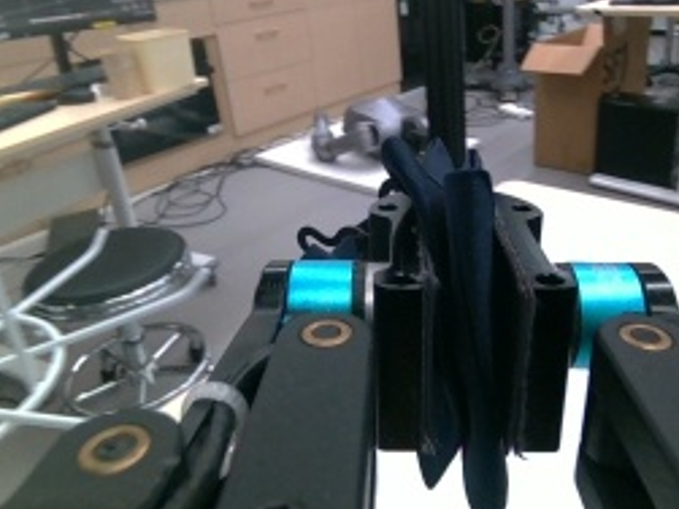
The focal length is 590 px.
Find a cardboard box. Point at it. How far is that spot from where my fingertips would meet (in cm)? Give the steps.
Where the fingertips would meet: at (442, 252), depth ≈ 11.4 cm
Cardboard box: at (585, 63), depth ≈ 220.2 cm
Ahead = object depth - fingertip depth = 220.2 - 11.4 = 208.8 cm
Right of the fingertips ≈ 71.5 cm
Down from the fingertips ≈ -57.0 cm
Distance = √(ahead² + right² + down²) = √(208.8² + 71.5² + (-57.0)²) = 227.9 cm
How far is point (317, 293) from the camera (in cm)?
8.6
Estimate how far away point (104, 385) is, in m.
1.39
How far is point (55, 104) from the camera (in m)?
1.50
